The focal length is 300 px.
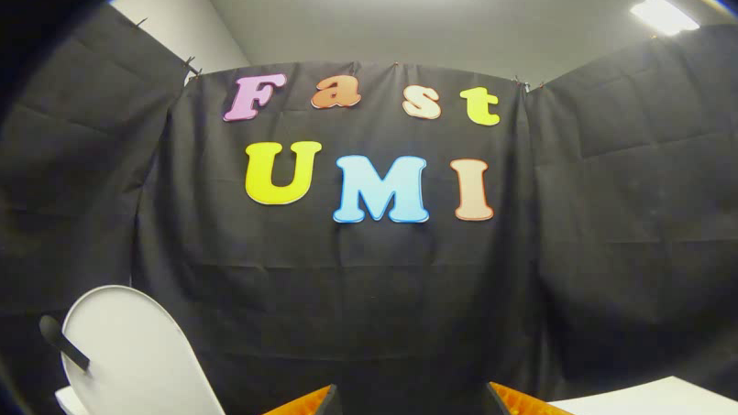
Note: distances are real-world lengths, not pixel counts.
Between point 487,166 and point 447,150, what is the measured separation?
0.188 meters

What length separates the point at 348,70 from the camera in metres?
1.483

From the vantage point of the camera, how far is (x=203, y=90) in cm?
140.5

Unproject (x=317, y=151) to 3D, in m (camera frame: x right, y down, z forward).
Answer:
(-0.222, -0.279, 1.264)

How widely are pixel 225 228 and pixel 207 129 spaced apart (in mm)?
628

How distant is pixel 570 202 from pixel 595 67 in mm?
771

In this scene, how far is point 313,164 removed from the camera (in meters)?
1.238

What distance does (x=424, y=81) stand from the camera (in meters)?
1.440

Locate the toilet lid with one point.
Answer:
(138, 375)

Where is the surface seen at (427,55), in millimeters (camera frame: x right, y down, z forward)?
(406, -1474, 2163)

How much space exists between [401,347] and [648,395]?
2.823 feet

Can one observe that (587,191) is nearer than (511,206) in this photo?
Yes

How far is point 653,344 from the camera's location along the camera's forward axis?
1.460ft

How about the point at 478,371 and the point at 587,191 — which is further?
the point at 478,371

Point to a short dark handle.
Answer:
(64, 344)

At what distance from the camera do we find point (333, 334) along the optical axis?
99.8 cm

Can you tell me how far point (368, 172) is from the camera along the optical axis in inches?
47.76

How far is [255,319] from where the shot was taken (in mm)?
1017

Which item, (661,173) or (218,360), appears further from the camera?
(218,360)
